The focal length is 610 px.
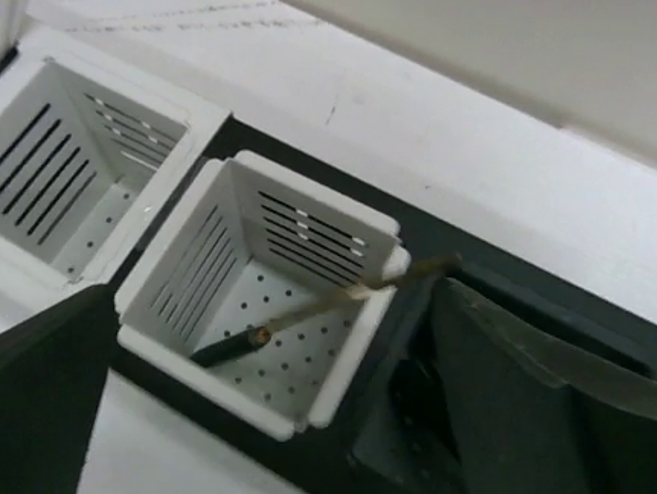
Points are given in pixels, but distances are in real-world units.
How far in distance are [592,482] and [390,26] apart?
371 mm

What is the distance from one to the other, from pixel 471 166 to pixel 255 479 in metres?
0.22

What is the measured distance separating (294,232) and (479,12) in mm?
186

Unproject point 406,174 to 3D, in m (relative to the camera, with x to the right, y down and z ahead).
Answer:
(0.048, -0.045, 0.378)

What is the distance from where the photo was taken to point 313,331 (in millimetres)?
329

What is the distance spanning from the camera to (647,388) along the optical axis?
8.4cm

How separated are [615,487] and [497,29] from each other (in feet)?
1.09

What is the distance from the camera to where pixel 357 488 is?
18.9cm

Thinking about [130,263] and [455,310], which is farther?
[130,263]

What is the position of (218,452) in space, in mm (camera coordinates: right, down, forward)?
(-57, 106, 314)

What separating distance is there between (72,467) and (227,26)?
36.1 cm

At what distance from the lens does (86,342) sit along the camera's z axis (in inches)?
5.03

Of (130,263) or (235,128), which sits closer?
(130,263)

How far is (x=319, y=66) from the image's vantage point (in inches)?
16.03

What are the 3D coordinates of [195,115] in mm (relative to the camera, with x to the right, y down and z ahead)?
(-53, -53, 238)

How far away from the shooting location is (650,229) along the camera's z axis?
1.205ft

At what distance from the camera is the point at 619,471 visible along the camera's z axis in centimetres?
6.8

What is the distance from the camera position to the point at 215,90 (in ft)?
1.31

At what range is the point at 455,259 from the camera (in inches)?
8.55

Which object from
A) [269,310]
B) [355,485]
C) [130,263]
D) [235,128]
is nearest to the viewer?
[355,485]

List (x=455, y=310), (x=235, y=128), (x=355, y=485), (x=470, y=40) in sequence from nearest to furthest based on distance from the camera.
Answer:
(x=455, y=310) → (x=355, y=485) → (x=235, y=128) → (x=470, y=40)

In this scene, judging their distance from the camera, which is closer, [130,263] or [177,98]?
[130,263]
